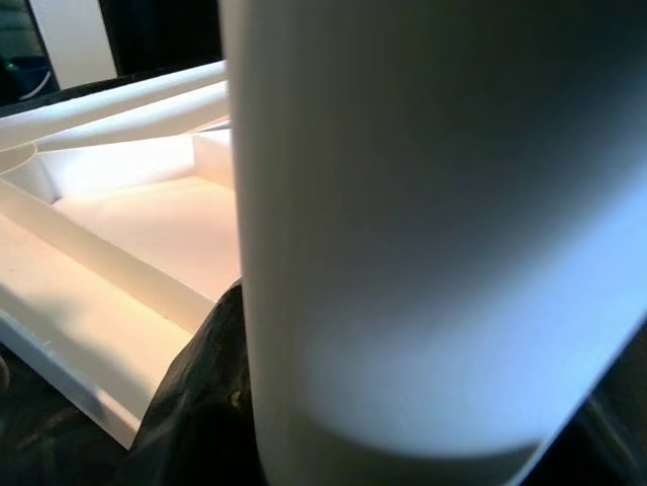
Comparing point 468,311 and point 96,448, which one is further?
point 96,448

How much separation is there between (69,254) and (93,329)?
61mm

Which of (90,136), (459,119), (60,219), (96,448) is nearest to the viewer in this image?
(459,119)

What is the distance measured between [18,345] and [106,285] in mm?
44

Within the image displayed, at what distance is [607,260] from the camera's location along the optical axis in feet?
0.168

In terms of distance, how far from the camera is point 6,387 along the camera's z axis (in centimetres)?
15.5

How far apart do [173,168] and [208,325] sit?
26.3 cm

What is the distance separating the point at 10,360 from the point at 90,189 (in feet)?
0.467

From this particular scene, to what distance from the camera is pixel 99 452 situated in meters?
0.138

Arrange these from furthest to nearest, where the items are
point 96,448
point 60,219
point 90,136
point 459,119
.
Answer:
point 90,136, point 60,219, point 96,448, point 459,119

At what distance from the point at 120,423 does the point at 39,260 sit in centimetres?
11.7

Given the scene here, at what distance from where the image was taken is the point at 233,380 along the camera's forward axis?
2.39 inches

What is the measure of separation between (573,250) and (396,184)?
23mm

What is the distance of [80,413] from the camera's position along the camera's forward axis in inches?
5.86

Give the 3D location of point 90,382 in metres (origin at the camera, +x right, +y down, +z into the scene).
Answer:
(-0.083, 0.052, 0.145)

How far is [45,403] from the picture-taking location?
151 millimetres

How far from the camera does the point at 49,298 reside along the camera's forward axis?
0.187 metres

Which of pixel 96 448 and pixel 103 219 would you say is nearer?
pixel 96 448

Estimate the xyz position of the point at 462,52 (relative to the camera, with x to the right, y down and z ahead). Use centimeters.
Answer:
(1.4, -1.8, 4.1)

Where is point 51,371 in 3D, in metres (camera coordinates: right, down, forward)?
(-0.103, 0.051, 0.153)

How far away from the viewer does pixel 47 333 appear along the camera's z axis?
168 millimetres

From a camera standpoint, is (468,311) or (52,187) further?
(52,187)

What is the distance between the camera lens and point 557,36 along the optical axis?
0.039 metres
